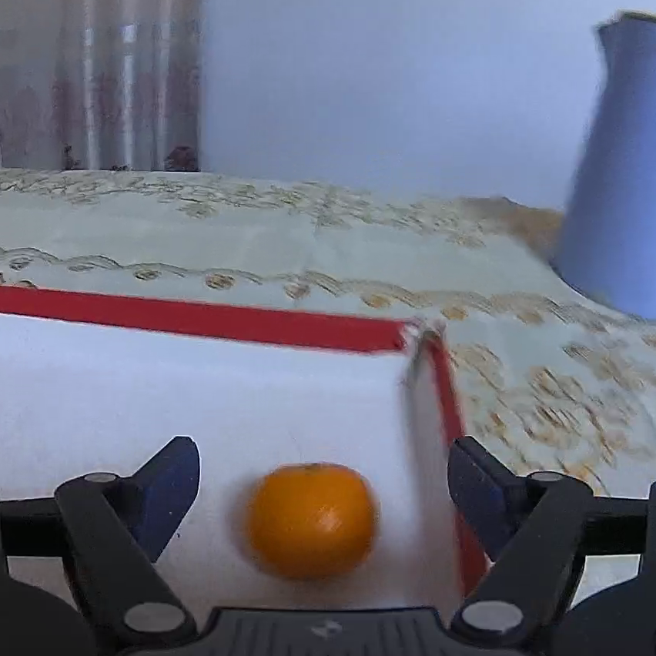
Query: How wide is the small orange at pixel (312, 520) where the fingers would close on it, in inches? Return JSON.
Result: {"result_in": 1.8}
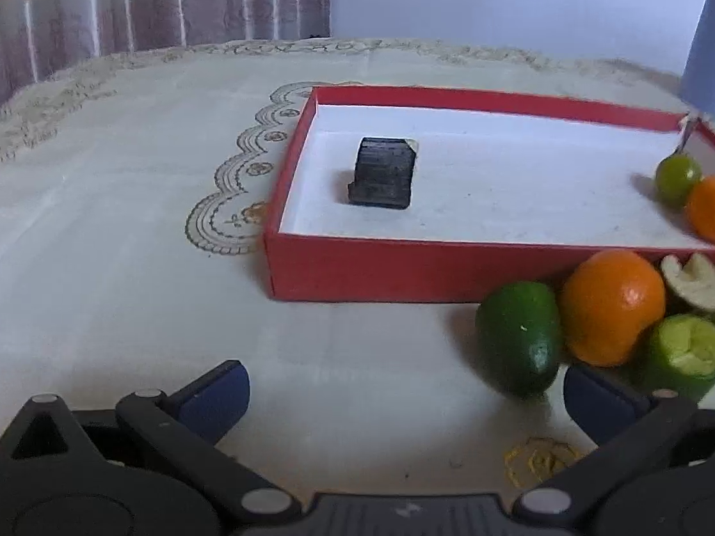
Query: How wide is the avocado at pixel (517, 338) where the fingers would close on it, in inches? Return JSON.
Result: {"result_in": 1.1}
